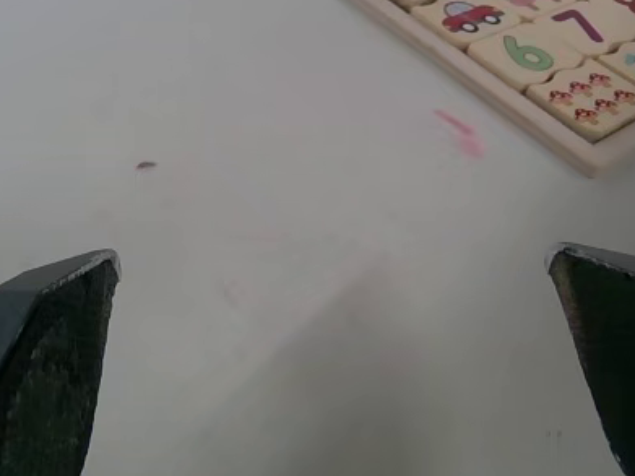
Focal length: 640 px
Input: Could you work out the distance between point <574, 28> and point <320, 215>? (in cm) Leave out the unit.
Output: 14.1
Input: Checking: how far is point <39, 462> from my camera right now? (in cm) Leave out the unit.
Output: 6.9
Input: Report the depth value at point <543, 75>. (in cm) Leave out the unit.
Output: 21.8
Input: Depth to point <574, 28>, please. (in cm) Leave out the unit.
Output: 24.2
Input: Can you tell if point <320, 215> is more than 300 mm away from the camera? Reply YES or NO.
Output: NO
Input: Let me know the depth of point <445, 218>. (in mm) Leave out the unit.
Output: 175
